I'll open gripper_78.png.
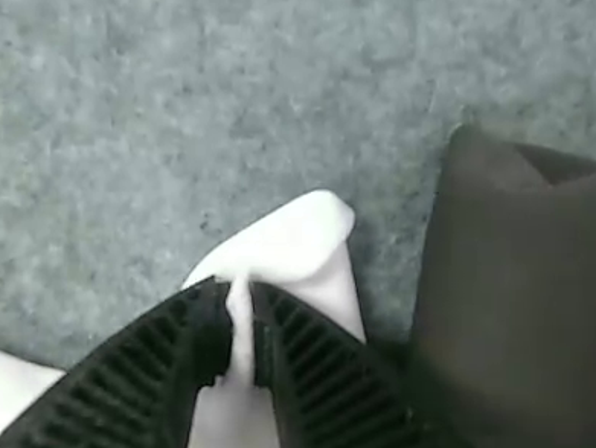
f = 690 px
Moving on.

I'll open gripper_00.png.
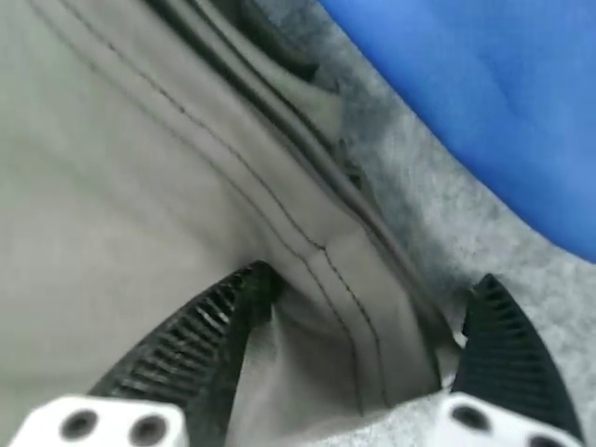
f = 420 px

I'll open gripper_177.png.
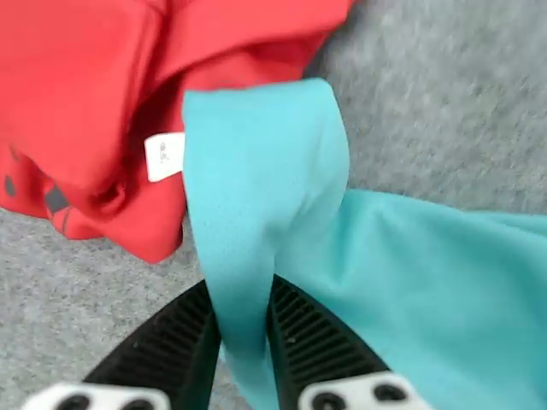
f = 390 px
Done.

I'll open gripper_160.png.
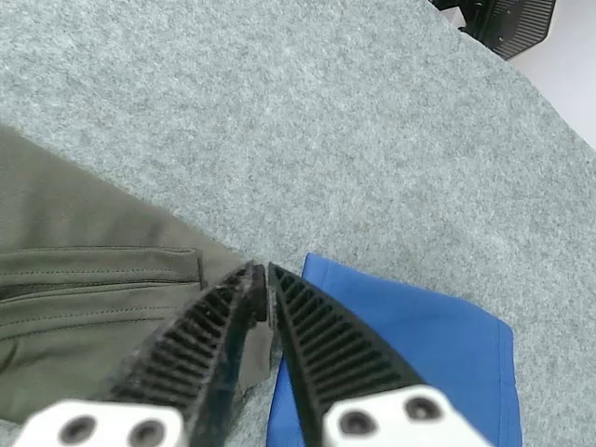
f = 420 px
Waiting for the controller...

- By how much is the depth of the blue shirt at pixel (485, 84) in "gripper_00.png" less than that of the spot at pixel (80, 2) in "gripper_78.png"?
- 3.1 centimeters
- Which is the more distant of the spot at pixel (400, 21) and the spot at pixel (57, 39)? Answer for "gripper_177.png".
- the spot at pixel (400, 21)
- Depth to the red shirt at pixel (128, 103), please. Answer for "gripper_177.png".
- approximately 11.3 centimeters
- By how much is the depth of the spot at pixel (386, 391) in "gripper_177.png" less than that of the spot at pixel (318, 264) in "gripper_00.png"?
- 3.8 centimeters
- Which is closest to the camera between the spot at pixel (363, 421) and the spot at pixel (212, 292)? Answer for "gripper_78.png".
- the spot at pixel (363, 421)
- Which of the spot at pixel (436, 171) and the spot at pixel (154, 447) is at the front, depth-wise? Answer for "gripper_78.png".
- the spot at pixel (154, 447)
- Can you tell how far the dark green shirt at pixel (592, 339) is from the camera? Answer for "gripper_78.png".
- approximately 10.4 centimeters
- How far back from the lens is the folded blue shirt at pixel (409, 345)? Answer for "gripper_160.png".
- approximately 27.1 centimeters
